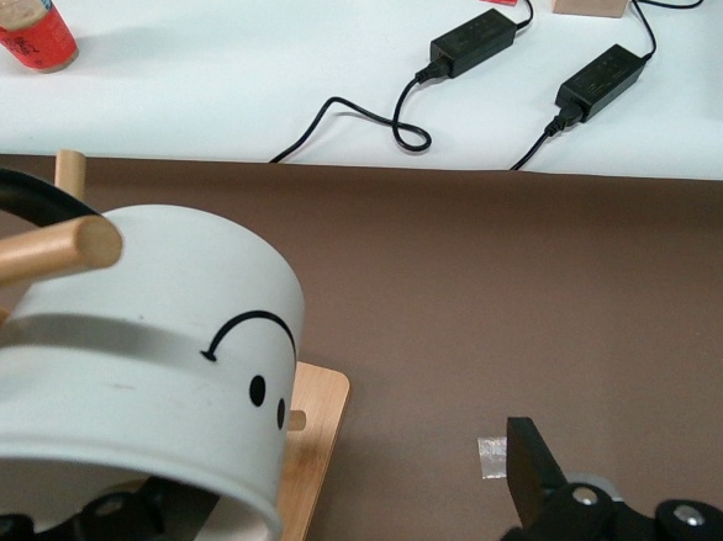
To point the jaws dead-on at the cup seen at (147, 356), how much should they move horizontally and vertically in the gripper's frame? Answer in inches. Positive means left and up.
+2.0, +1.6

